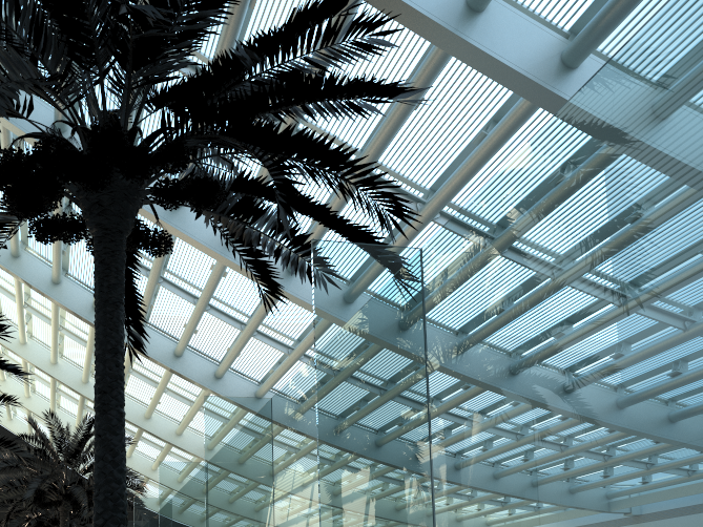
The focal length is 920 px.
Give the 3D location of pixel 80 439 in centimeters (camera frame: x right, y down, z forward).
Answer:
(-742, 468, 2436)

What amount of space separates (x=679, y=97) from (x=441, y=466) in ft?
5.76

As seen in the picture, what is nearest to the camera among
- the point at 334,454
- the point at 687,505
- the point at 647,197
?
the point at 687,505

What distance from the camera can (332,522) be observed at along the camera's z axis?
3653mm

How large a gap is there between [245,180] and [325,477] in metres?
4.40

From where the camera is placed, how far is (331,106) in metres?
8.51

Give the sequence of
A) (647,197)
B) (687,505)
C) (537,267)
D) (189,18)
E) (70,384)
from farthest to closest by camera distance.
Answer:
1. (70,384)
2. (189,18)
3. (537,267)
4. (647,197)
5. (687,505)

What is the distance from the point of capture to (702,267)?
2447 mm

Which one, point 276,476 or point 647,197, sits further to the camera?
point 276,476

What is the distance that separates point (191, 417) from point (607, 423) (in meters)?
20.7

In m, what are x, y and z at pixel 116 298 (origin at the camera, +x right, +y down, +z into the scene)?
(-1.84, 0.26, 7.19)

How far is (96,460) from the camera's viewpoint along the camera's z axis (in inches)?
263

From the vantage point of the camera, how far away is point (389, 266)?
13.7 feet

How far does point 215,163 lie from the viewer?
30.0ft

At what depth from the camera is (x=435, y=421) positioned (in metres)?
3.89

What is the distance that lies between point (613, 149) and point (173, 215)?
443 inches

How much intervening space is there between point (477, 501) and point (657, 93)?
1.55 m

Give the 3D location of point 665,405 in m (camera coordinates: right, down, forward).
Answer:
(0.84, 0.38, 2.49)

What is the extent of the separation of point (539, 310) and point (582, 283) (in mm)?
259

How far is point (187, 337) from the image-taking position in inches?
706

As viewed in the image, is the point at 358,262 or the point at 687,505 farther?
the point at 358,262

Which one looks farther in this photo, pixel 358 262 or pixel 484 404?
pixel 358 262

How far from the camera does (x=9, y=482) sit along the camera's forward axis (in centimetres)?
2208
